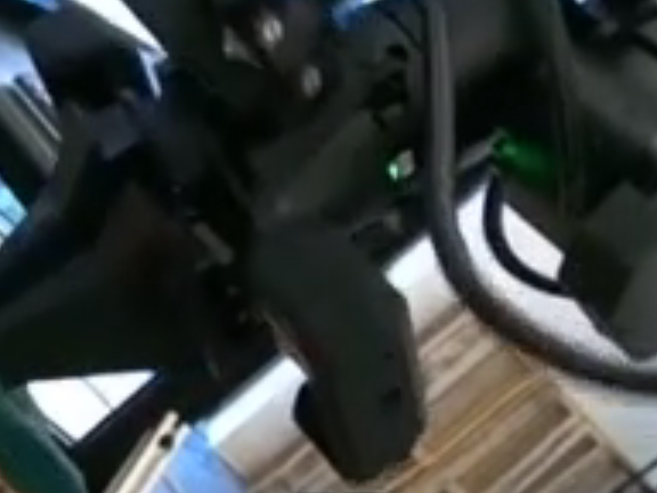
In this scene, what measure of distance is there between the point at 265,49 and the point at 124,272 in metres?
0.071

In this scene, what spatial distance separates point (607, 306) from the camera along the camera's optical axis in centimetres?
29.0

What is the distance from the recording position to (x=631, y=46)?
0.319 m

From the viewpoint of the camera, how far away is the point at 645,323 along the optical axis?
29.1cm

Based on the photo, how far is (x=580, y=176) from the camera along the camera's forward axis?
30.5 cm

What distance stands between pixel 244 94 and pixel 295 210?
0.032 meters

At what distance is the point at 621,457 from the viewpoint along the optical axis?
351.8 centimetres

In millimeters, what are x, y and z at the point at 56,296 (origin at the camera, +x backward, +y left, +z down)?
(-297, 75, 14)

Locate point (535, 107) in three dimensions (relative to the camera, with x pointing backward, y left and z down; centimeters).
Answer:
(-31.5, -5.6, -3.7)

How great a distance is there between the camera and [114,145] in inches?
12.17

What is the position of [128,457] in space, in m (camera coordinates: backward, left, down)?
(-0.718, 0.134, 0.140)

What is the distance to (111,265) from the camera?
299 millimetres

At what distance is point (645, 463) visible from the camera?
348.6 cm

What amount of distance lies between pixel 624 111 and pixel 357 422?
0.371 ft

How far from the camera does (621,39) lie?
32.1 centimetres

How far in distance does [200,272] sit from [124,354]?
3.3cm
